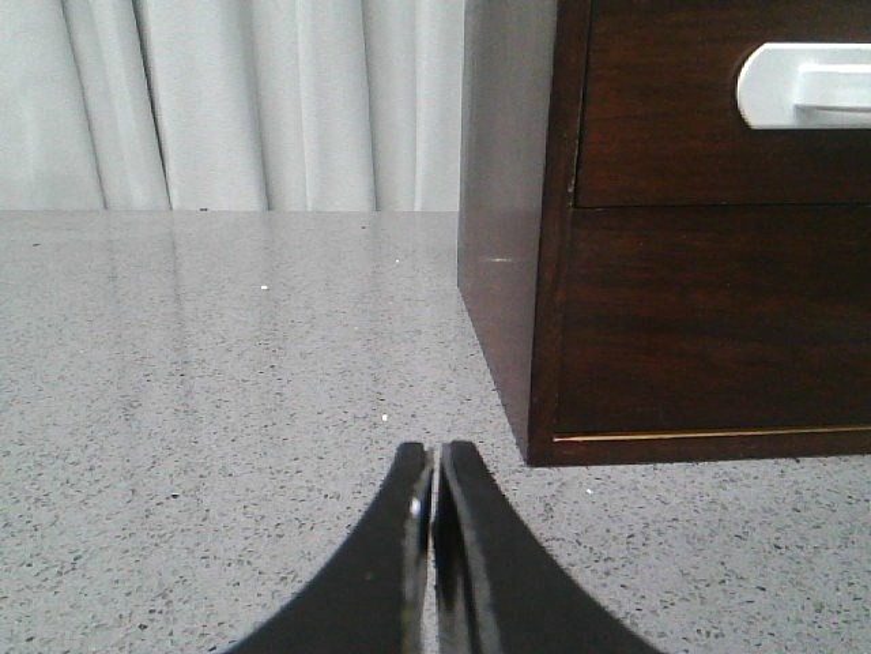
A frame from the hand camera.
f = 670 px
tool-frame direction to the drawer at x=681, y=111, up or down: up
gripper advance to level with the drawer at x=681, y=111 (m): 0.158
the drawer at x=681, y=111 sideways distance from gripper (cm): 9.2 to the right
